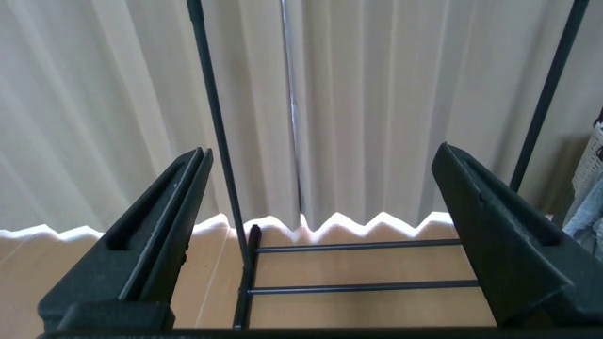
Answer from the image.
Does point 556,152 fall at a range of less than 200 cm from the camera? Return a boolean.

True

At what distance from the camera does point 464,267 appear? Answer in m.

0.977 m.

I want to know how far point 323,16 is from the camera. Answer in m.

0.781 m.

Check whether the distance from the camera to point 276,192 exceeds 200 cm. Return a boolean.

False

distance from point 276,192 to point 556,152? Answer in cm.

87.9 cm.

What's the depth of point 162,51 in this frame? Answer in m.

0.838 m.

